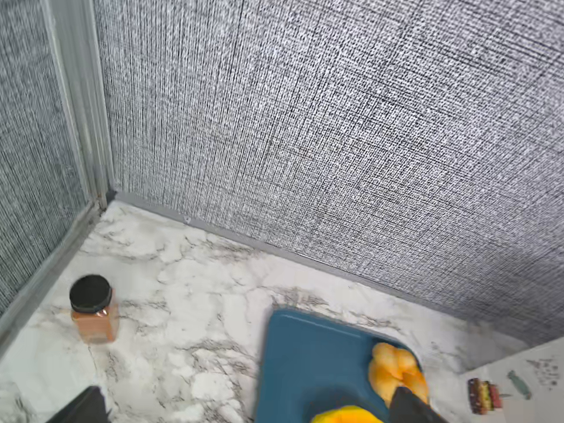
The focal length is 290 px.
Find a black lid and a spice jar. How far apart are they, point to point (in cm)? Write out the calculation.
Black lid: at (91, 287), depth ≈ 33.4 cm
Spice jar: at (94, 314), depth ≈ 33.4 cm
Gap in the image plane ≈ 2.9 cm
Depth gap = 33.4 - 33.4 = 0.0 cm
Straight-line distance = √(gap in the image plane² + depth gap²) = √(2.9² + 0.0²) = 2.9 cm
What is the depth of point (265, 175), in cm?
50.6
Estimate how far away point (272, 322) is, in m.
0.469
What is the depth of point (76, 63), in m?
0.420
